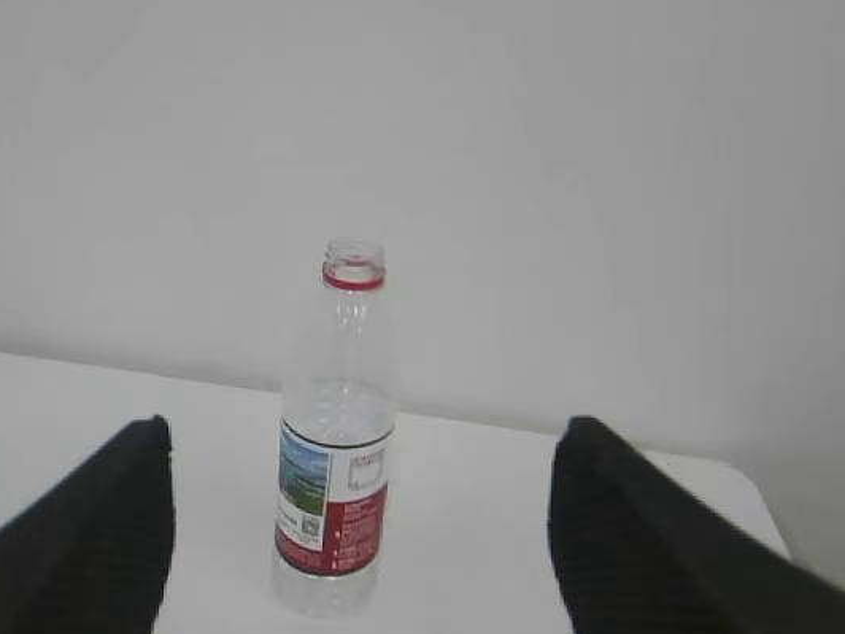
The physical width of the bottle at (339,385) comes out to 58 millimetres.
The estimated depth of the bottle at (339,385) from the camera is 398 millimetres.
